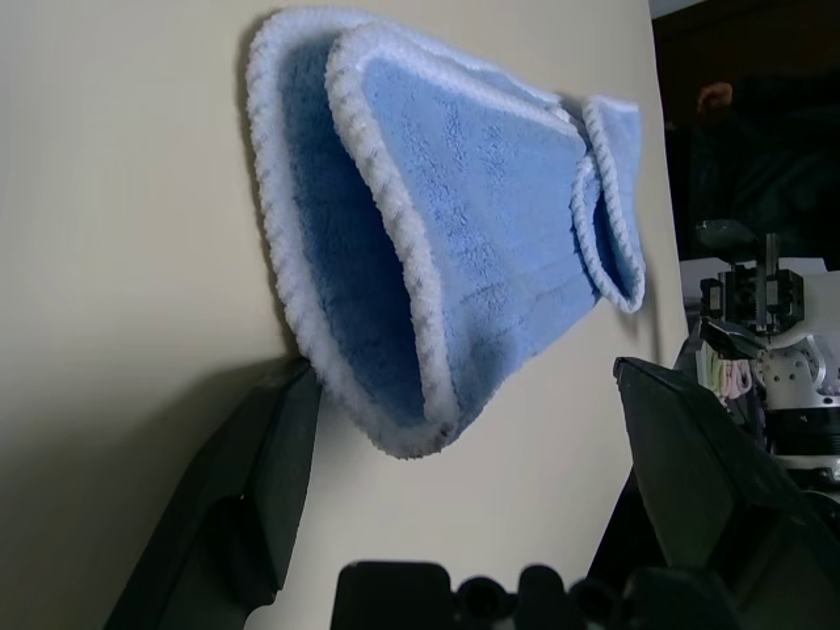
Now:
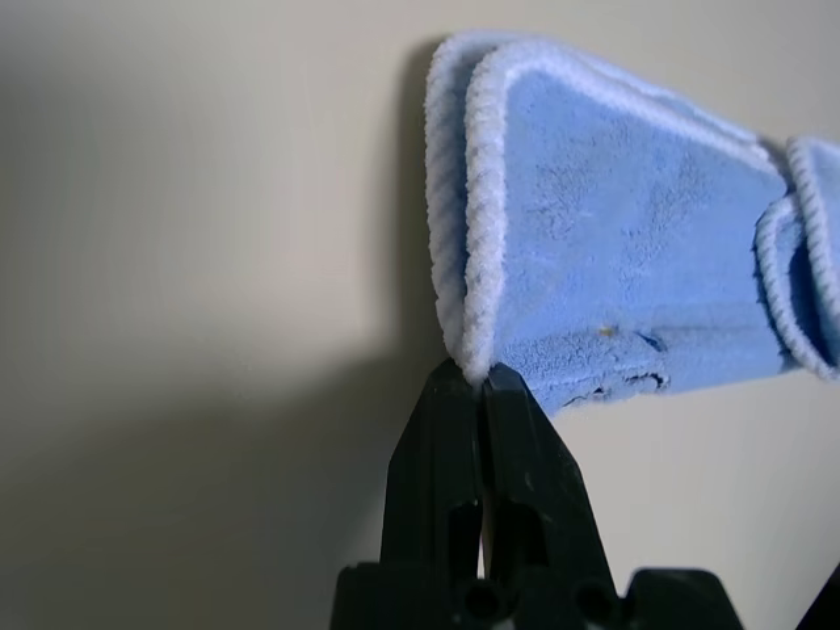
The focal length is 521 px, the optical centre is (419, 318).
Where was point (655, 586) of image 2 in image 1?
on the gripper
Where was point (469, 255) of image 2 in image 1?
moved
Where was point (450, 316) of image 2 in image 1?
moved
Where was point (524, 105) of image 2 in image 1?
moved
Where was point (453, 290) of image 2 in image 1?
moved
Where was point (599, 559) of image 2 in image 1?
on the gripper
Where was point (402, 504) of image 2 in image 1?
on the gripper
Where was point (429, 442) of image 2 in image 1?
on the gripper
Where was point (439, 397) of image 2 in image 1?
on the gripper
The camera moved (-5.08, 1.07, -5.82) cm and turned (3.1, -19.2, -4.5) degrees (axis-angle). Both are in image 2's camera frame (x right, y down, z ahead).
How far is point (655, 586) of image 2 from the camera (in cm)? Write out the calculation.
In image 1: it moves with the camera, so can't triangulate
Estimated depth ≈ 6.2 cm
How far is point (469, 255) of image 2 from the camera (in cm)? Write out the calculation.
In image 1: it moved, so can't triangulate
Estimated depth ≈ 11.3 cm
